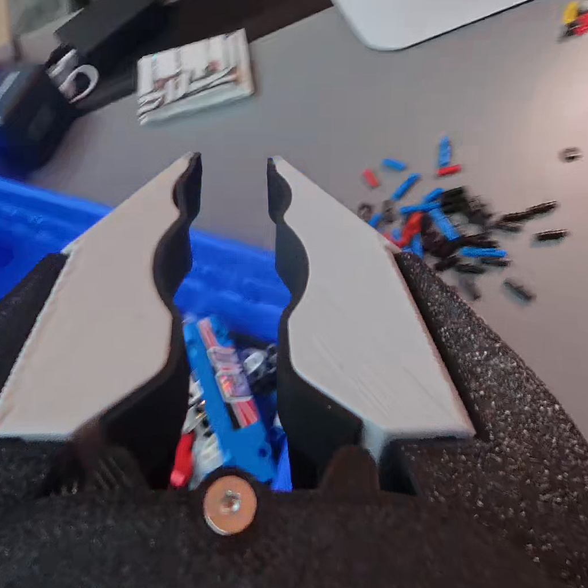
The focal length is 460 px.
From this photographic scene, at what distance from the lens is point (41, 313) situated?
0.258 ft

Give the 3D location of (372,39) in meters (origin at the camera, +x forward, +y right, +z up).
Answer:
(0.372, 0.067, 0.224)

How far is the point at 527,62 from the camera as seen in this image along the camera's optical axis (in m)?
0.345

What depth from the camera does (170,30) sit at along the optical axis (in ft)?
1.392

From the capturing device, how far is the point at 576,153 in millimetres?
312

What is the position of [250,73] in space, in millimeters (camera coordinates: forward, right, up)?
(374, -39, 197)

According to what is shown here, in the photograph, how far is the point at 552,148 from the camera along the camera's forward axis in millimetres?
317

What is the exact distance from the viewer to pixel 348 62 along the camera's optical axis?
1.219 feet

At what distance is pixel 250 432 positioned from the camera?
0.831 feet

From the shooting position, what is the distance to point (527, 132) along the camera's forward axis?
1.061 ft

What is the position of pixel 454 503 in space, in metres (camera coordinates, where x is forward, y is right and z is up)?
(0.064, 0.018, -0.024)

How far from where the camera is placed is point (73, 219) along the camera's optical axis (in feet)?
0.796
